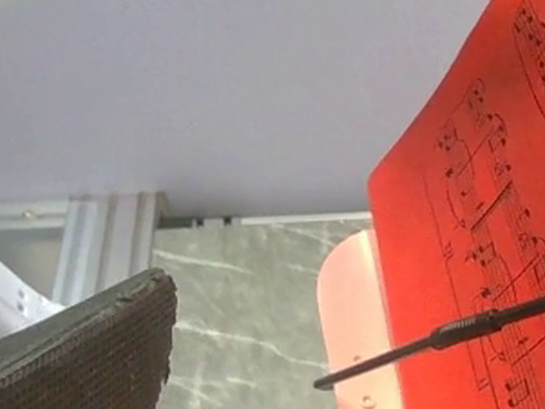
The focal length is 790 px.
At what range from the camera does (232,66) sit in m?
0.774

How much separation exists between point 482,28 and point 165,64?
0.585 metres

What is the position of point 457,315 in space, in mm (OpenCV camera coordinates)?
(52, 31, 216)

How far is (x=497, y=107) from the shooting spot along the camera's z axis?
20.4 cm

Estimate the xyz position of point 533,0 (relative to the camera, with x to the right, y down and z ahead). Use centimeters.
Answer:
(6.5, -5.1, 18.9)

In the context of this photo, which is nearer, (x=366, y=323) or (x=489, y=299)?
(x=489, y=299)

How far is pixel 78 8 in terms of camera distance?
2.391 feet

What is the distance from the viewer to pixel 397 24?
2.415 ft

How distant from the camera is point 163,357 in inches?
5.99

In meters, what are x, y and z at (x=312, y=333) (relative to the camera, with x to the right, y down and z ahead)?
(0.042, 0.126, 0.779)

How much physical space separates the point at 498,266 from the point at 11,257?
0.733 meters

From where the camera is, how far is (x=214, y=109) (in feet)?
2.671

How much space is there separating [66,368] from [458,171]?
0.453 feet

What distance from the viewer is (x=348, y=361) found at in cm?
23.7

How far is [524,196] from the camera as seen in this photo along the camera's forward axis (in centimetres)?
18.9

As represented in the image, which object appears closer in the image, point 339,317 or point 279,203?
point 339,317

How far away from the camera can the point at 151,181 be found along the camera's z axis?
89.1 centimetres

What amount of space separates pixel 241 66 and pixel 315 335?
27.1 centimetres

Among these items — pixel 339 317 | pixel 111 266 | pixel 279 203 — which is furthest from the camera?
pixel 279 203

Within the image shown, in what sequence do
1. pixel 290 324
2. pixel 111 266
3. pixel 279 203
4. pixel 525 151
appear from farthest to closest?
pixel 279 203, pixel 111 266, pixel 290 324, pixel 525 151

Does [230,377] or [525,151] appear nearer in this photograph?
[525,151]

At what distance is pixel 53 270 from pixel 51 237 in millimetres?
43

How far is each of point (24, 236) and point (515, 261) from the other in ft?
2.479
